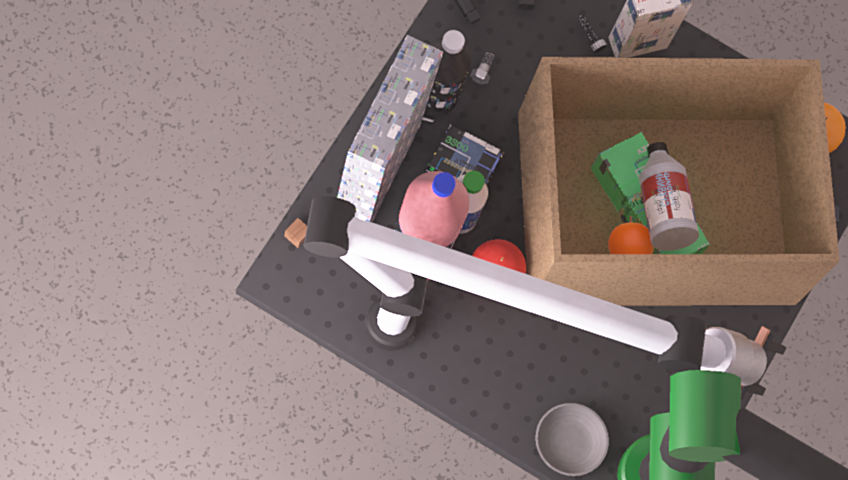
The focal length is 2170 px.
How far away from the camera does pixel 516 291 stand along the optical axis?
2.789 meters

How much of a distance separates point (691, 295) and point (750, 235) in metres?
0.160

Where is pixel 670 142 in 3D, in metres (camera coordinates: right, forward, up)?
(0.370, 3.264, 0.146)

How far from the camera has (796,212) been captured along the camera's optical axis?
3.171m

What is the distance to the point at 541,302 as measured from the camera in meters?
2.797

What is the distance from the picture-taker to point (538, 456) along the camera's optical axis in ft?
10.161

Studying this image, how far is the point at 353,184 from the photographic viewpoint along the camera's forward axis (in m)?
2.996

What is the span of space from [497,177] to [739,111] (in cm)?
37.8

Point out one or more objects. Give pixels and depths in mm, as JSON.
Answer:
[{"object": "block", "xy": [296, 232], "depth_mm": 3129}, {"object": "box", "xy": [465, 155], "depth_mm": 3193}]

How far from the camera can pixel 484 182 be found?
3.043 metres

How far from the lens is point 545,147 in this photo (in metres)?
3.022

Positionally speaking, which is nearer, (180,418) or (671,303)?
(671,303)

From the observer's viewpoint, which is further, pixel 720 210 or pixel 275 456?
pixel 275 456

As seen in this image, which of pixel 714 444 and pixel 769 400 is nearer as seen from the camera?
pixel 714 444

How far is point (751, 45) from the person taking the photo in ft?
13.530

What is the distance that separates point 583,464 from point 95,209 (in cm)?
119.2

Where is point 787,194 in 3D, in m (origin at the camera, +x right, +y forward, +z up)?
(0.538, 3.217, 0.067)

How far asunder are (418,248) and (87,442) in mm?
1195
